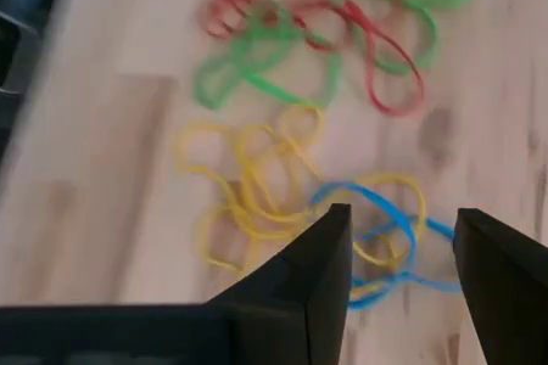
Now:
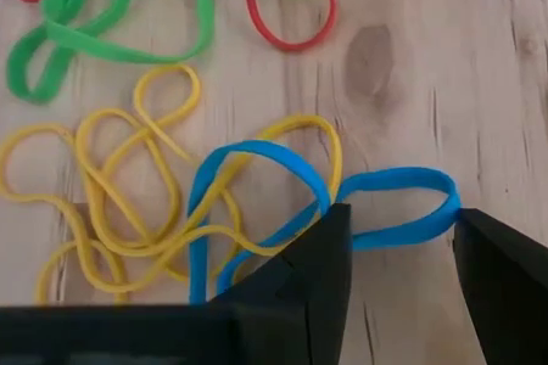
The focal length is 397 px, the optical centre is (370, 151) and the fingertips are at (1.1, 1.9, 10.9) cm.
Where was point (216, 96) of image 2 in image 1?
[333, 132]
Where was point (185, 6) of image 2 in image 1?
[321, 67]
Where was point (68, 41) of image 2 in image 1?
[237, 71]
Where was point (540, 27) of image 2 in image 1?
[544, 134]
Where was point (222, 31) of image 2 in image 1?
[343, 89]
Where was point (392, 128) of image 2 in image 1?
[443, 177]
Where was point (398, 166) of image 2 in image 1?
[442, 202]
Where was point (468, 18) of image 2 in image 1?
[502, 118]
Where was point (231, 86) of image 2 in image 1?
[345, 128]
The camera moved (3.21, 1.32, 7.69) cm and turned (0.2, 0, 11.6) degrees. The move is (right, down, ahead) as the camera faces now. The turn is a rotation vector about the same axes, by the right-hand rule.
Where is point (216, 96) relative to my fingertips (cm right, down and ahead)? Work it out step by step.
In image 1: (333, 132)
Lens distortion: small
Corrected for the turn = (333, 132) rotated by (-0.2, 0, -11.6) degrees = (330, 141)
Shift in x = 330 − 216 = 114 px
Pixels from centre = 330 − 370 = -40 px
Depth = (focal length × move right − pixels from centre × move ahead) / shift = (397 × 3.21 − (-40) × 7.69) / 114 = (1274.37 − (-307.6)) / 114 = 1581.97 / 114 = 13.9 cm
Right of the camera = (x − centre x) × depth / focal length = (216 − 370) × 13.9 / 397 = -5.4 cm
Down from the camera = (y − centre y) × depth / focal length = (96 − 151) × 13.9 / 397 = -1.9 cm
From the fingertips = (right, down, depth) − fingertips = (-5.4, -1.9, 13.9) − (1.1, 1.9, 10.9) = (-6.5, -3.8, 3.0) cm
Between the fingers? no
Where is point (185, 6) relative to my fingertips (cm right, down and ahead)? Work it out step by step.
In image 1: (321, 67)
Lens distortion: small
Corrected for the turn = (321, 67) rotated by (-0.2, 0, -11.6) degrees = (305, 80)
Shift in x = 305 − 185 = 120 px
Pixels from centre = 305 − 370 = -65 px
Depth = (focal length × move right − pixels from centre × move ahead) / shift = (397 × 3.21 − (-65) × 7.69) / 120 = (1274.37 − (-499.85)) / 120 = 1774.22 / 120 = 14.8 cm
Right of the camera = (x − centre x) × depth / focal length = (185 − 370) × 14.8 / 397 = -6.9 cm
Down from the camera = (y − centre y) × depth / focal length = (6 − 151) × 14.8 / 397 = -5.4 cm
From the fingertips = (right, down, depth) − fingertips = (-6.9, -5.4, 14.8) − (1.1, 1.9, 10.9) = (-8.0, -7.3, 3.9) cm
Between the fingers? no
